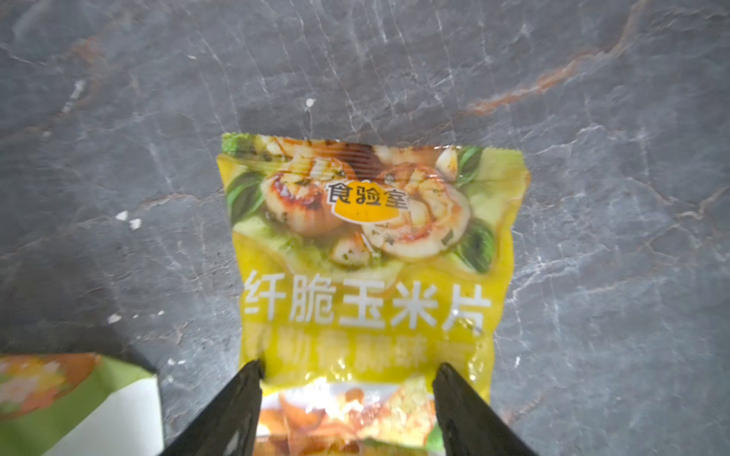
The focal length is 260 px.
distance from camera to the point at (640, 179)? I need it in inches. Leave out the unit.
5.2
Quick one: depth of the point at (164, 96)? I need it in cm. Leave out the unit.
12.4
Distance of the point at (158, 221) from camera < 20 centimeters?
yes
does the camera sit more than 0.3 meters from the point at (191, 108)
no
